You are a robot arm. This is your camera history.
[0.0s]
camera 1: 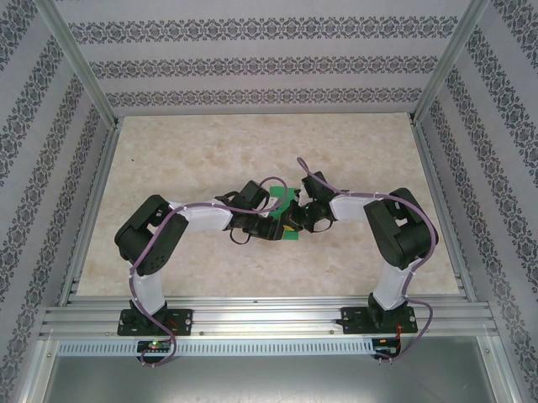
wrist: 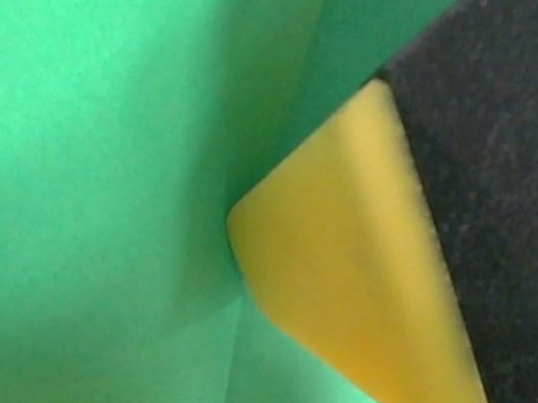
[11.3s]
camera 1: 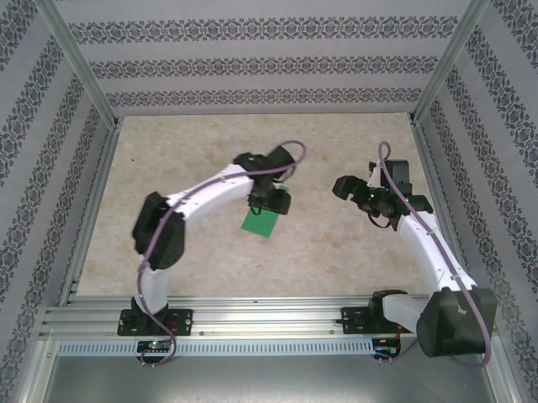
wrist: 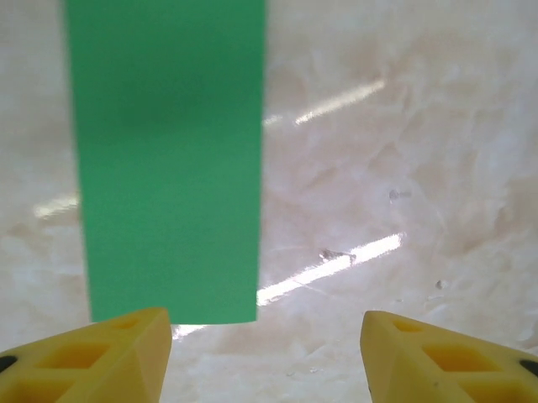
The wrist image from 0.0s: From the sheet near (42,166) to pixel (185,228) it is 20 millimeters.
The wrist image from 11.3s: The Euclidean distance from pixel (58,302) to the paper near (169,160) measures 102 millimeters.
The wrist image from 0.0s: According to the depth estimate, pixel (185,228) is 90 millimeters from the camera.
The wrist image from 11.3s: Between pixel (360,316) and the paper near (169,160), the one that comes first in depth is the paper near (169,160).
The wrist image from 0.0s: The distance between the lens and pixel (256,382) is 96 millimeters.
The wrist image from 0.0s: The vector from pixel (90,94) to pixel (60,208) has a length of 14 millimeters.
